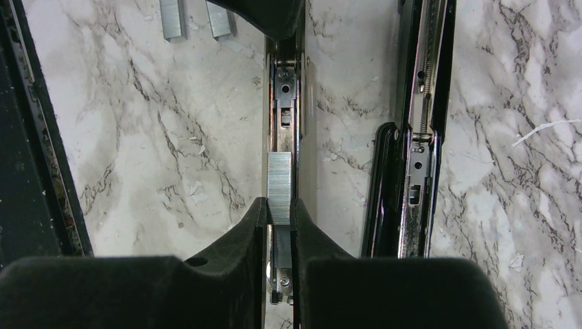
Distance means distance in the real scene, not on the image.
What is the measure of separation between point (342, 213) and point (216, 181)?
3.36 inches

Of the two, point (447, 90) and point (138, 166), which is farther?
point (138, 166)

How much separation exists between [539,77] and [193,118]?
0.21 metres

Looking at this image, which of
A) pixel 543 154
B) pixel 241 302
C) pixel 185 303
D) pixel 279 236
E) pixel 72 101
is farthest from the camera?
pixel 72 101

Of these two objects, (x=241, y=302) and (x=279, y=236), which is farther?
(x=279, y=236)

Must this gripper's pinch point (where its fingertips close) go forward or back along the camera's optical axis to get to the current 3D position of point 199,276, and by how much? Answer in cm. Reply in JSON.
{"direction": "back", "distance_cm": 10.6}

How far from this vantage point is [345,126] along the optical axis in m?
0.19

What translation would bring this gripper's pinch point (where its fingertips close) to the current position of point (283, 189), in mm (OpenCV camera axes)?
(1, -7, 1)

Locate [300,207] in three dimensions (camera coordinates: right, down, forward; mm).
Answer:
(3, 17, 126)

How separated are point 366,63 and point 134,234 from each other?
19.4cm

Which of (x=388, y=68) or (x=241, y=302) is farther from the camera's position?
(x=388, y=68)

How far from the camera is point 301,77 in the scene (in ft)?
0.54

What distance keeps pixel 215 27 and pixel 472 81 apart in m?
0.16

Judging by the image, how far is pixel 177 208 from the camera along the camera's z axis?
203 millimetres

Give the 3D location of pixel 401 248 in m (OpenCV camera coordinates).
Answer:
(0.058, 0.044, 0.160)

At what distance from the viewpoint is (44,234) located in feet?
0.71

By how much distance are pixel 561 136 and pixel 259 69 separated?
18.7cm

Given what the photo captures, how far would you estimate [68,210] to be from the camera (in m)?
0.22

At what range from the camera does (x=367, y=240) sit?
186 millimetres

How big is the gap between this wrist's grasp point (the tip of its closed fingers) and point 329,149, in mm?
58

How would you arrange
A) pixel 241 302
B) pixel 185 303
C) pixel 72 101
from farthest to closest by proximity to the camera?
1. pixel 72 101
2. pixel 241 302
3. pixel 185 303

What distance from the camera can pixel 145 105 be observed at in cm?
20.1

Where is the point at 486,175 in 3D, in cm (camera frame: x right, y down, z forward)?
(11.9, 0.6, 18.1)

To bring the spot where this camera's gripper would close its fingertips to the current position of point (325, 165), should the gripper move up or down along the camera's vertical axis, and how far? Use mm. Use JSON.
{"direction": "up", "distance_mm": 19}

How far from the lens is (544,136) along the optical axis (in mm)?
176

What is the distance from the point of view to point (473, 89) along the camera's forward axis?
0.18 m

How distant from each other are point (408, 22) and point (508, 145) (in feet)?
0.31
